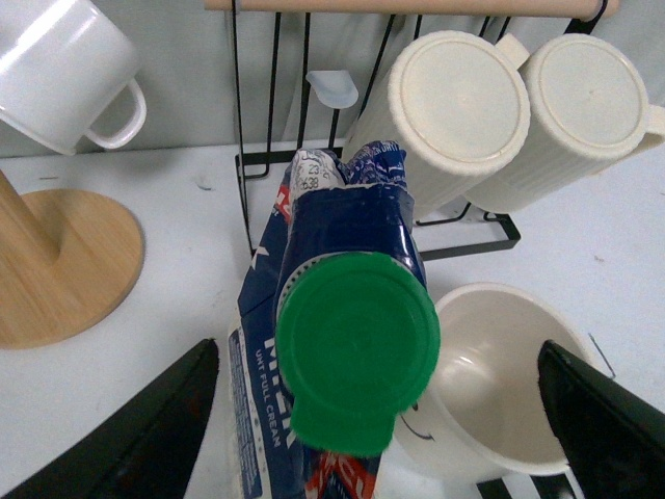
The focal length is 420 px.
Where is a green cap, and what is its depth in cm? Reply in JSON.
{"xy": [356, 335], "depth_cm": 7.1}
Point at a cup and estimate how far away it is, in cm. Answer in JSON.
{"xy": [594, 119], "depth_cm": 21.5}
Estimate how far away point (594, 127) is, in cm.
21.4
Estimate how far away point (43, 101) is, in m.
0.190
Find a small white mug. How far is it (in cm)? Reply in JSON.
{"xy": [451, 101], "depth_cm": 19.5}
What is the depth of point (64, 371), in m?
0.250
